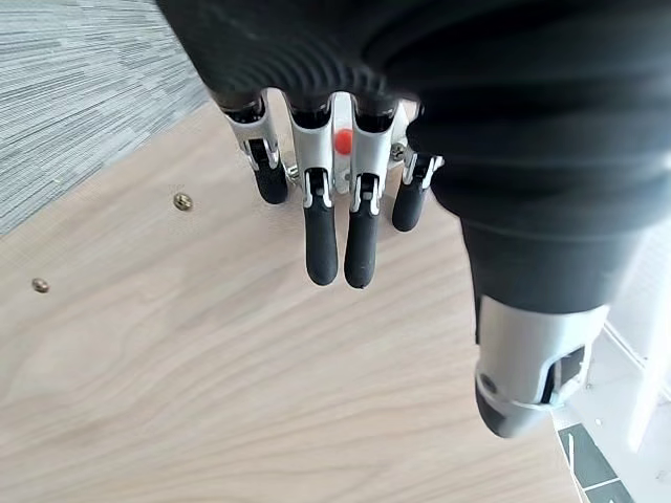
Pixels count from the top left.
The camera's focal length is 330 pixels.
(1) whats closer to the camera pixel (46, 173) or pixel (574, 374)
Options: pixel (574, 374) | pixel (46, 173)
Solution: pixel (574, 374)
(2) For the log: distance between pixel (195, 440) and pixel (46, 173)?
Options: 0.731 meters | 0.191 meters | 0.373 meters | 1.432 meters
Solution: 0.731 meters
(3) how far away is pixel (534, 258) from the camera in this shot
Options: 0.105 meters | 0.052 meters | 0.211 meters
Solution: 0.052 meters
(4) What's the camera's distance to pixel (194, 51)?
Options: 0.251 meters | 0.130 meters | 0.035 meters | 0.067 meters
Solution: 0.067 meters
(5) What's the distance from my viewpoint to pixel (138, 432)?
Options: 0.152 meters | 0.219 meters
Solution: 0.219 meters
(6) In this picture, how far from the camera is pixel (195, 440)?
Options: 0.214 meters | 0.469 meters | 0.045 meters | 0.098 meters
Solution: 0.214 meters
